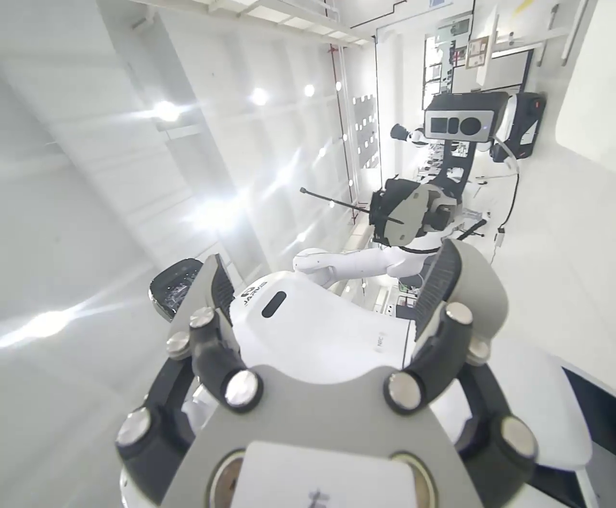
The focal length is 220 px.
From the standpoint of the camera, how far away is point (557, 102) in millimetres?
1954

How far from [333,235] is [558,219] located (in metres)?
6.07

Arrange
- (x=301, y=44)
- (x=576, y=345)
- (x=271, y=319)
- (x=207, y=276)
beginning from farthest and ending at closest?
(x=301, y=44) > (x=576, y=345) > (x=271, y=319) > (x=207, y=276)

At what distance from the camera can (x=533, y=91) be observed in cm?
241.1

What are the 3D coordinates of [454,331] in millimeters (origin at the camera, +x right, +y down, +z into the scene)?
(41, 30, 69)

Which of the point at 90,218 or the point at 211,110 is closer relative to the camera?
the point at 90,218

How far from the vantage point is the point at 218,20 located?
4.30 metres

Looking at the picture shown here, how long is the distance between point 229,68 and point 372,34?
4254mm

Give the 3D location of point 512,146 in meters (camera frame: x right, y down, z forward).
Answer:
(2.047, -0.999, 2.364)

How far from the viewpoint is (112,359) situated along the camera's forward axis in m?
3.69

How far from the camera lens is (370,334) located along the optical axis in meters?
0.38

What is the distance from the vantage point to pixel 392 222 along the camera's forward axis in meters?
0.19

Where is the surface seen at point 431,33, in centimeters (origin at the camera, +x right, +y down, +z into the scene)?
(268.6, -522.8, 549.4)

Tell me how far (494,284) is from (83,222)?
5.10 metres

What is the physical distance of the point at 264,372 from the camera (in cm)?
6.4

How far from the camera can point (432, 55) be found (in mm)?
5704

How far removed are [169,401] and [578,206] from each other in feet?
8.09

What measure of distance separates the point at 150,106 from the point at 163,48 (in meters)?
1.07

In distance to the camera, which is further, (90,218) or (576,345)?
(90,218)

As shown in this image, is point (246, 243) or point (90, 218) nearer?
point (90, 218)

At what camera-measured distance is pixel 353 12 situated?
5.98 meters

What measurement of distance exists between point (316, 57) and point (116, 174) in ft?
19.80

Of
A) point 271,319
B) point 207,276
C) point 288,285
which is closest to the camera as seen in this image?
point 207,276
